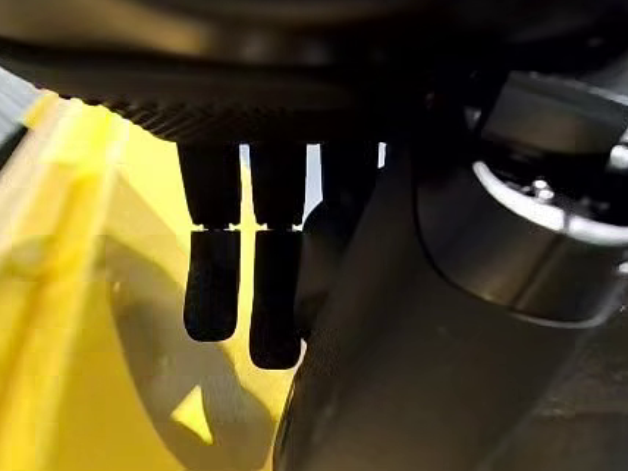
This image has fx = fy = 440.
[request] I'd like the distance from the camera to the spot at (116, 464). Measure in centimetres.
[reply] About 8.7 centimetres.
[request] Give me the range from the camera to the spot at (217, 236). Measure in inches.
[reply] About 5.0 inches.
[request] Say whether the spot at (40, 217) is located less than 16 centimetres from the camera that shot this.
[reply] Yep.
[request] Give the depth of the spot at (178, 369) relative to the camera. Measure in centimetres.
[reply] About 11.9 centimetres.
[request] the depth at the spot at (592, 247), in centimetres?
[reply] About 4.5 centimetres.
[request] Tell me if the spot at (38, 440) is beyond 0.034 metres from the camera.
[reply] Yep.
